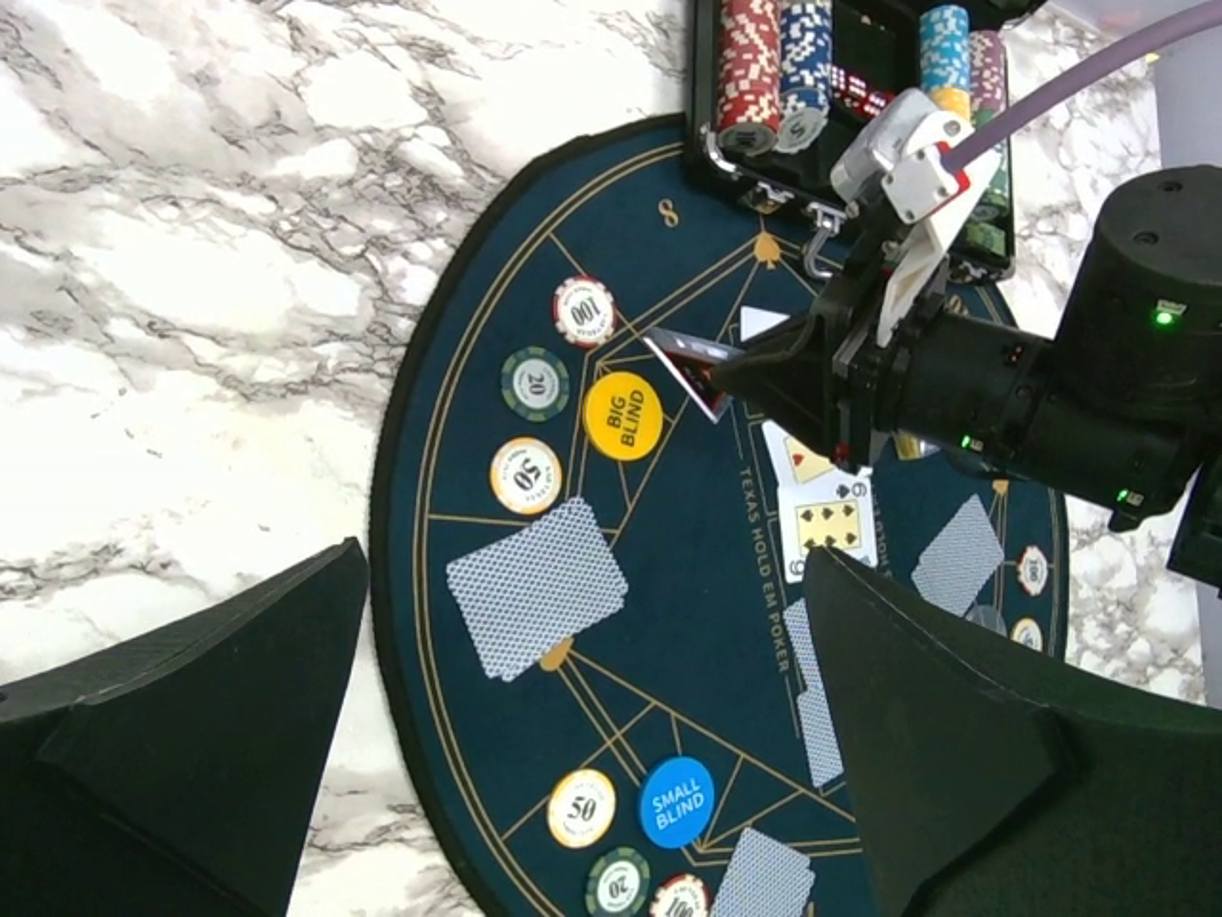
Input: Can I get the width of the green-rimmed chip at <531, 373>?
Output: ~3.7 centimeters
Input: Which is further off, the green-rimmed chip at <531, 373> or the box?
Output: the box
